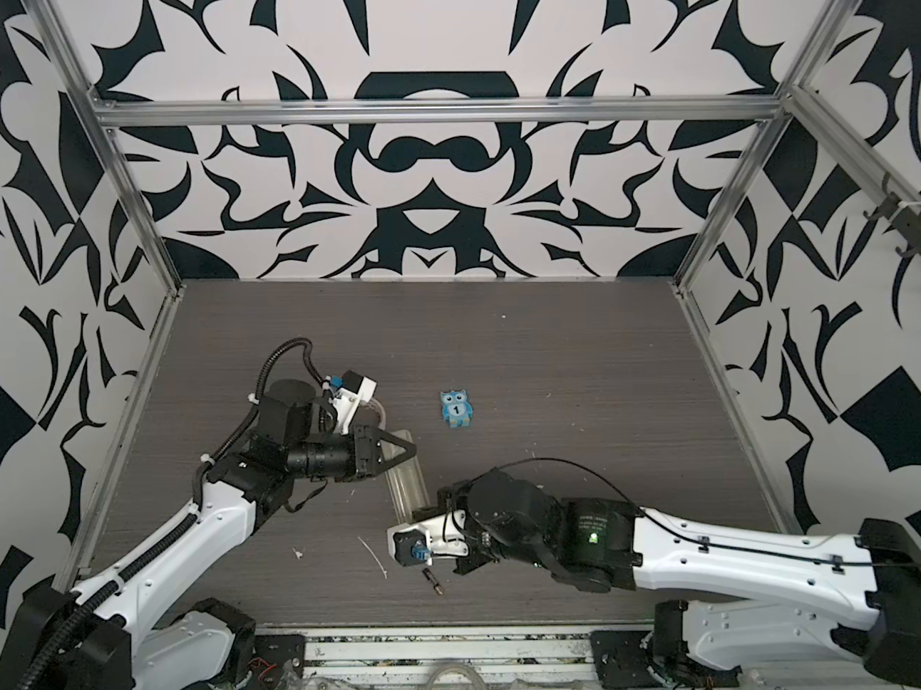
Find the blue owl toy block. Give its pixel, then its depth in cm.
(456, 406), 100.4 cm
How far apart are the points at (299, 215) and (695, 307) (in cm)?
91.9
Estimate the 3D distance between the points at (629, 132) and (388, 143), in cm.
44.9
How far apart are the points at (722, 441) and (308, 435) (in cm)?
77.1
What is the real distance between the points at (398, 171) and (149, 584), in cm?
83.3
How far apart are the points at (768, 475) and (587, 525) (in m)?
0.669
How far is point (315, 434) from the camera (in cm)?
68.4
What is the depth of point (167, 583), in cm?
48.0
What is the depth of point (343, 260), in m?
1.225
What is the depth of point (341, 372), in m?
0.764
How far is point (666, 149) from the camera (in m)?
1.034
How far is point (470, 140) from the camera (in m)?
1.025
